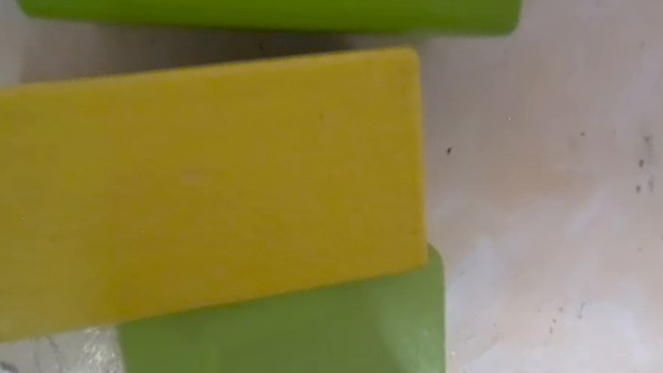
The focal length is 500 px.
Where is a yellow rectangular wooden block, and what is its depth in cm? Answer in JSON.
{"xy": [141, 195], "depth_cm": 6.3}
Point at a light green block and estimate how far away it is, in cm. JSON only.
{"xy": [307, 358], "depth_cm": 7.8}
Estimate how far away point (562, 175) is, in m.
0.107
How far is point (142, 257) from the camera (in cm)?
6.5
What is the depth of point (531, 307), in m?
0.115
